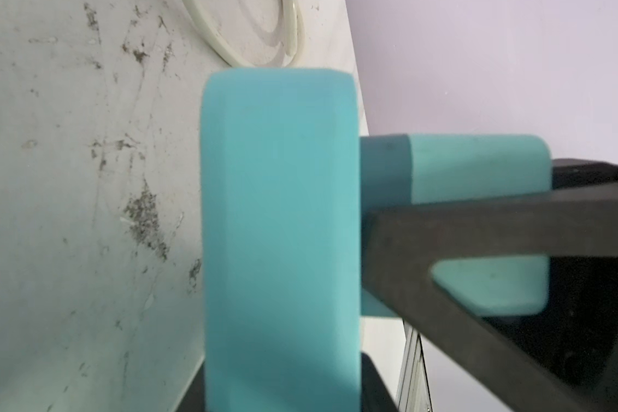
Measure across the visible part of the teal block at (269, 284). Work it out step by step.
Actual span ≈ 2.9 cm
Endpoints: (204, 286), (359, 283)
Apparent span = sqrt((359 - 204)^2 + (286 - 283)^2) = 155 px
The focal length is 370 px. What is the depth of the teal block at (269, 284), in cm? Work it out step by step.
Depth = focal length * actual span / apparent span = 370 * 2.9 / 155 = 6.9 cm
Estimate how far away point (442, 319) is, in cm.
8.1
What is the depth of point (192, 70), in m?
0.174
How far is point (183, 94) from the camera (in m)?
0.168
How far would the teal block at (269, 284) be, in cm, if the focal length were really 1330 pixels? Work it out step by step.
Depth = focal length * actual span / apparent span = 1330 * 2.9 / 155 = 24.9 cm
